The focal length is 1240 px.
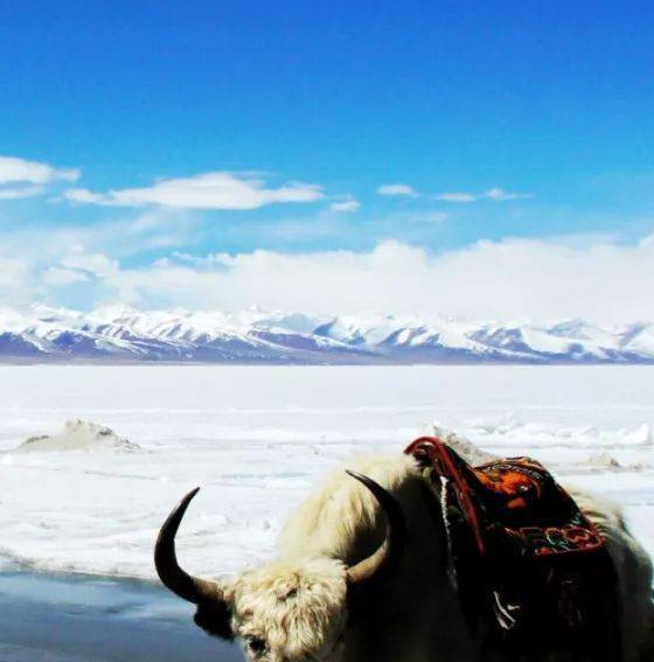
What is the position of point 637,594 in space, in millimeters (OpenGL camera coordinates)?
(1369, -1168, -5434)

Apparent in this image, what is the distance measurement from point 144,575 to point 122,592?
82cm

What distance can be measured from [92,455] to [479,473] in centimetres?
2198

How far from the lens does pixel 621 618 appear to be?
5264mm

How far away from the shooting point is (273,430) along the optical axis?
3557cm

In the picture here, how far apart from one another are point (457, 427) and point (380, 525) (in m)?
35.6

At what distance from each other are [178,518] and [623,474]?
1845 cm

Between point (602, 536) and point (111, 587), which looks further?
point (111, 587)

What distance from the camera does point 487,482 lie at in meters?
5.25

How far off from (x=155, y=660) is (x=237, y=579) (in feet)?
16.3

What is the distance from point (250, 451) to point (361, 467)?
22912mm

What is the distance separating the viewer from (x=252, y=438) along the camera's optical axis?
3208 cm

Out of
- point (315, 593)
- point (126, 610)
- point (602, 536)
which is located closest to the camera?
point (315, 593)

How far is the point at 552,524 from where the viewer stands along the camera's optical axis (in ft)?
16.9

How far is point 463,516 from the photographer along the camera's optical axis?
4895mm

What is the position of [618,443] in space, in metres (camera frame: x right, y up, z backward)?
(7.15, -2.77, -30.22)

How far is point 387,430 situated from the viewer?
36080mm

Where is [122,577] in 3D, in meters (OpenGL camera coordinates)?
(-2.05, -2.47, -12.46)

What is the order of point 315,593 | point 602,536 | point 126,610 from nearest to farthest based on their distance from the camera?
point 315,593 → point 602,536 → point 126,610

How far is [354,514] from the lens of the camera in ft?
15.2

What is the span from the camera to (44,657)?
904 centimetres
